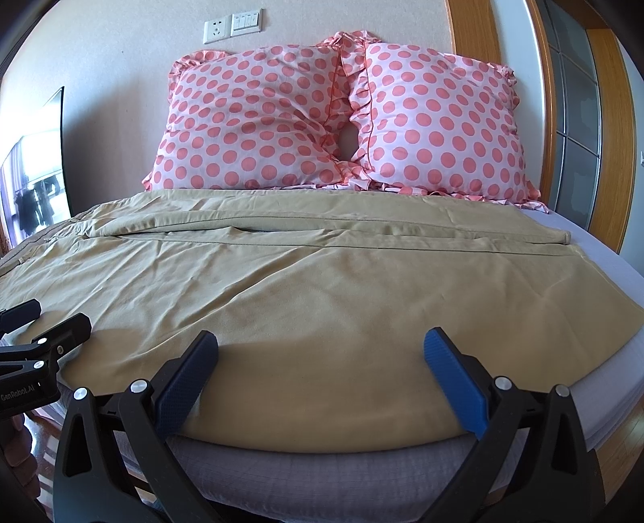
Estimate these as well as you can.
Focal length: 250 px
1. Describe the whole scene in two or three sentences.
A bed with a pale lavender-grey sheet is partly covered by a tan cloth, and two pink polka-dot pillows with ruffled edges rest against the wall at its head. Black gripper arms, some with blue pads, reach in from the lower part of the view. A screen is on the left, a socket and switch panel are on the wall above, and wood-framed panels stand on the right.
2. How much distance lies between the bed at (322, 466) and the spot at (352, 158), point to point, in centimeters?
Roughly 52 cm
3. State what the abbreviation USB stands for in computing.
Universal Serial Bus
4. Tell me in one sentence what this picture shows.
Black robotic grippers are positioned at the near side of a bed that has a tan cover and two pink polka-dot pillows.
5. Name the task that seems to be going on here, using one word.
Bedmaking
